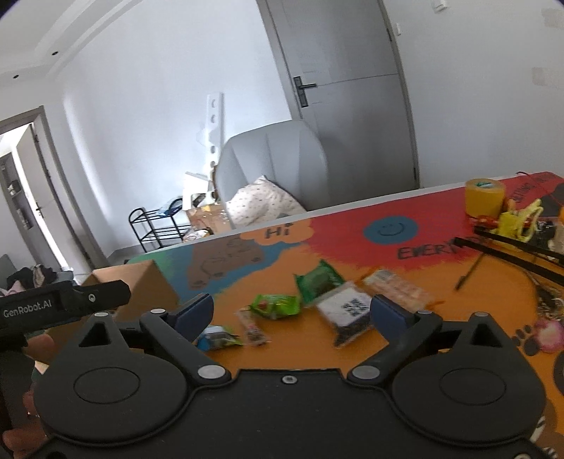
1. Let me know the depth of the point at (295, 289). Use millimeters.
Maybe 366 millimeters.
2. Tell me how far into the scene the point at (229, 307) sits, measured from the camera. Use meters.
Looks like 0.368 meters.
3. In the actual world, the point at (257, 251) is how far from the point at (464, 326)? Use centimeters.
Around 43.0 centimeters, point to point.
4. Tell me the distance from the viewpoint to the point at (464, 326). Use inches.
It's 2.9 inches away.
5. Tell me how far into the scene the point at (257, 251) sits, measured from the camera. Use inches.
I'd estimate 19.1 inches.
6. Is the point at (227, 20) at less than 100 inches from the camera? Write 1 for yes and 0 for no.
1
